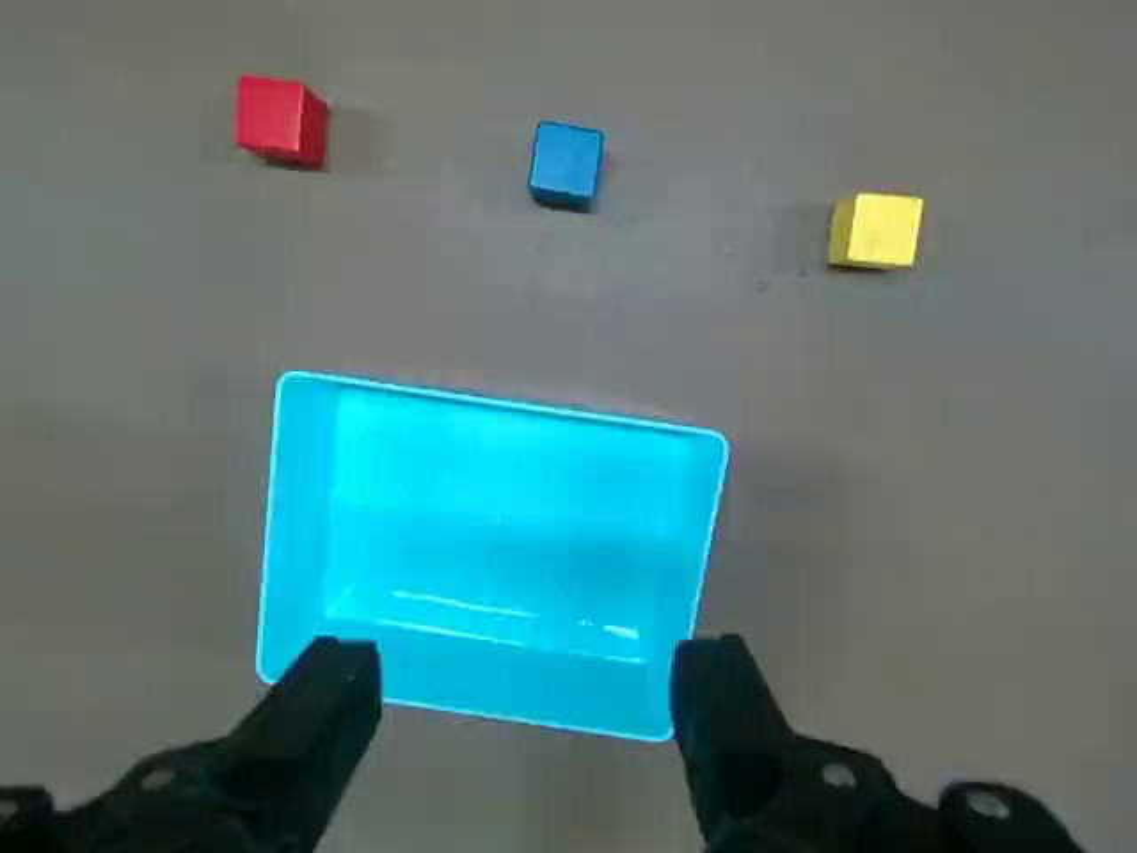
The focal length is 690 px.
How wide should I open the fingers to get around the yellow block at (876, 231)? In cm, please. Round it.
6cm
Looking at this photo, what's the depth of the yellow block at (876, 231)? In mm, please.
502mm
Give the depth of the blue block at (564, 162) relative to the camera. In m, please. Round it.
0.50m
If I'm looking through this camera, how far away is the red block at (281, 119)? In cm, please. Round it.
50cm
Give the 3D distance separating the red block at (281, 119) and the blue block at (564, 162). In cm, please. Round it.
21cm
